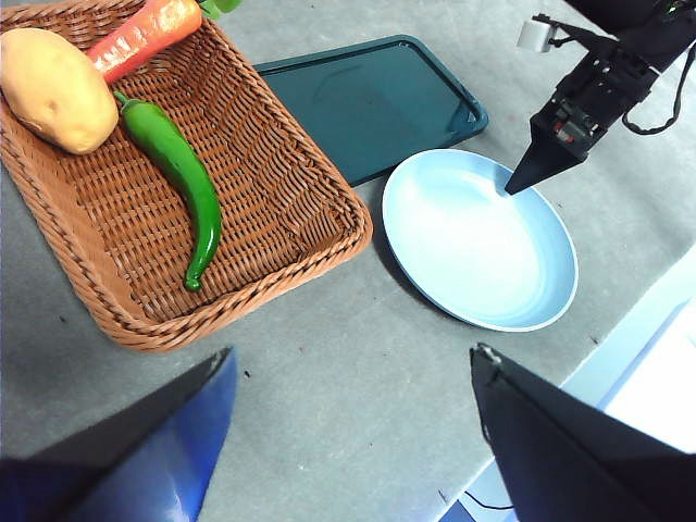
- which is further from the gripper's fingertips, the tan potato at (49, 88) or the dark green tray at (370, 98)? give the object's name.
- The dark green tray
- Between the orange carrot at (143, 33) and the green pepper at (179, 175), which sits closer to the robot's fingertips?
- The green pepper
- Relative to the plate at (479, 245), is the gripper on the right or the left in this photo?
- Left
